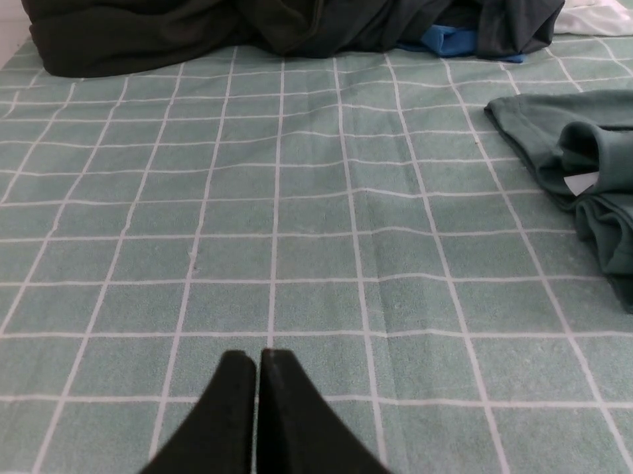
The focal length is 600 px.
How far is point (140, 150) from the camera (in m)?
0.454
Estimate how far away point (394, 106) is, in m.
0.470
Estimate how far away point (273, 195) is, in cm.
39.0
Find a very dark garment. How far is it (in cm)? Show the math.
Location: (136, 30)
Endpoints: (32, 37), (552, 37)
Apparent span = 552 - 32 = 520 px
Physical span ≈ 47.4 cm
Depth = focal length * physical span / apparent span = 600 * 47.4 / 520 = 54.7 cm
